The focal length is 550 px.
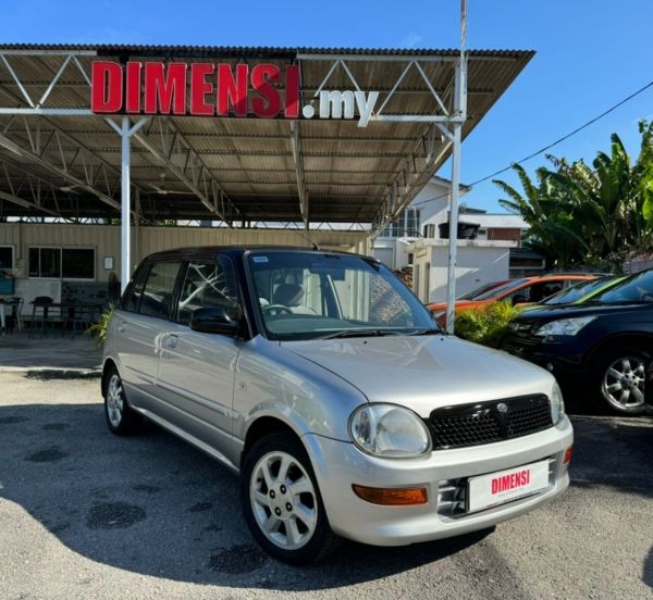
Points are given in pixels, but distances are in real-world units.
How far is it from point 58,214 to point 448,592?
2125 centimetres

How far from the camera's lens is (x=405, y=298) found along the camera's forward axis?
4.12 m

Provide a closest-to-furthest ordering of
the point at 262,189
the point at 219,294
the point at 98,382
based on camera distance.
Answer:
the point at 219,294, the point at 98,382, the point at 262,189

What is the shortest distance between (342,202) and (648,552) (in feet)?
52.9

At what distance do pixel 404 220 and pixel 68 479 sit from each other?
90.4 feet

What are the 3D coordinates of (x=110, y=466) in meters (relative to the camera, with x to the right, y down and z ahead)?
(-1.72, 1.33, 4.35)

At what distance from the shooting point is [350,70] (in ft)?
29.1

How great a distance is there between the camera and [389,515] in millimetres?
2459

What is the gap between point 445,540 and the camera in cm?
315

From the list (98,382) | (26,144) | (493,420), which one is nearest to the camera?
(493,420)

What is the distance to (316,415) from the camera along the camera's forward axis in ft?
8.60

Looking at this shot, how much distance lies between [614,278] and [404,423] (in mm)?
6153

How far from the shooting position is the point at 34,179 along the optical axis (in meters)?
17.3

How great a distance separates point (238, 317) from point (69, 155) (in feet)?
42.9

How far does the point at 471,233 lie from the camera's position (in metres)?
18.0

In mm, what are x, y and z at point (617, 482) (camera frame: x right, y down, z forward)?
(2220, 1390, 4172)

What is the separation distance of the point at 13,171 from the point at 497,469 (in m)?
17.3

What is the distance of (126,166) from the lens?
357 inches

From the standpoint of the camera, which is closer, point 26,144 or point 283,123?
point 283,123

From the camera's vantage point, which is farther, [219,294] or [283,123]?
[283,123]

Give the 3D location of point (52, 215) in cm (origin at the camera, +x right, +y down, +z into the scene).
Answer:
(-1077, -332, 2153)

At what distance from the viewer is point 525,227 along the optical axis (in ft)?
115
